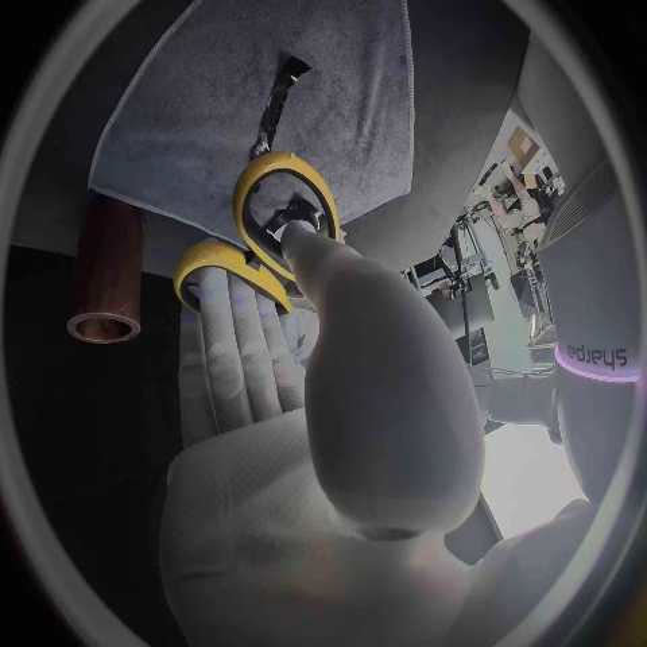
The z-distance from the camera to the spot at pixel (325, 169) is 198 millimetres.
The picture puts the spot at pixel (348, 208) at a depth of 277 millimetres.
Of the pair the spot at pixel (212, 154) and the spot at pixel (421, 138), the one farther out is the spot at pixel (421, 138).
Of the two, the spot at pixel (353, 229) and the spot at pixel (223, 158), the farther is the spot at pixel (353, 229).
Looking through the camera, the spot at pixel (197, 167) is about 135 millimetres away.
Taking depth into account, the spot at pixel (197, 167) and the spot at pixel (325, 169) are 149 millimetres apart.
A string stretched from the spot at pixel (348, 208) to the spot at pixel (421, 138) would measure 145 millimetres.
